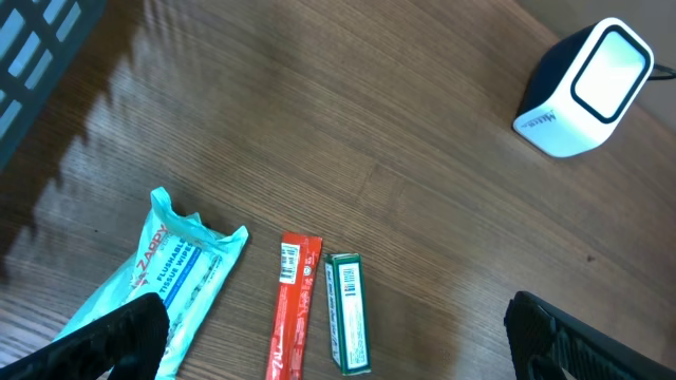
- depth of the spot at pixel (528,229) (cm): 39.5
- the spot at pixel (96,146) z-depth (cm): 25.9
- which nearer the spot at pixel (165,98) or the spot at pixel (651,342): spot at pixel (165,98)
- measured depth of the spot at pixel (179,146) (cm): 27.9
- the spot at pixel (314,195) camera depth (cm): 31.3
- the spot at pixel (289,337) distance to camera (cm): 28.5
